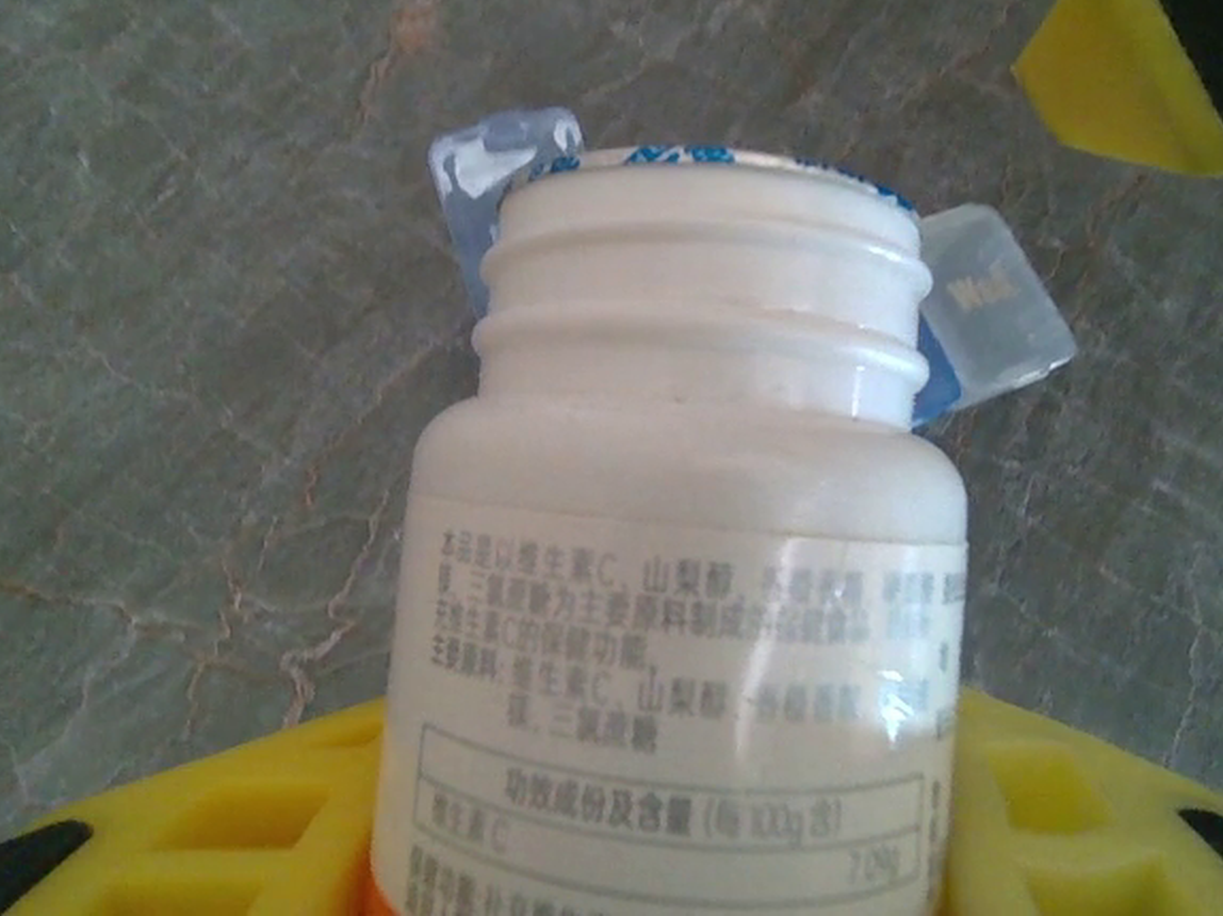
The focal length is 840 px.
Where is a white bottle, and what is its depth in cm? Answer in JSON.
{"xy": [691, 533], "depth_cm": 5.5}
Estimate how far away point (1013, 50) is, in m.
0.231
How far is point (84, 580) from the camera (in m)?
0.153
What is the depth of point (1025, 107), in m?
0.224
